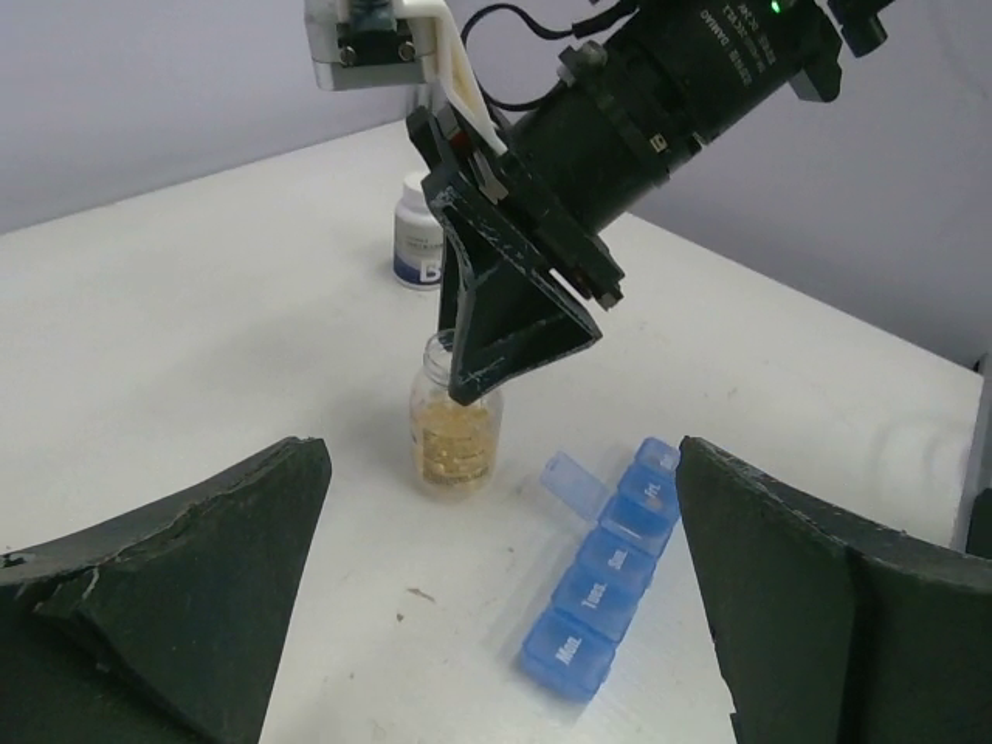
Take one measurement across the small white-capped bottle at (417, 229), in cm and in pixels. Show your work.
Physical span ≈ 9.0 cm
Edges: (417, 172), (417, 285)
Span in pixels = 285 - 172 = 113 px
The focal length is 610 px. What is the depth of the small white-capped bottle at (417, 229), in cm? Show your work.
Depth = focal length × physical span / span in pixels = 610 × 9.0 / 113 = 48.6 cm
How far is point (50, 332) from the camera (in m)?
0.418
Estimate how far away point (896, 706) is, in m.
0.067
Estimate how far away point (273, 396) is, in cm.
40.7
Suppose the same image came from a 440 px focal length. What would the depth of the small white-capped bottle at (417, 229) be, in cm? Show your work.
Depth = focal length × physical span / span in pixels = 440 × 9.0 / 113 = 35.0 cm
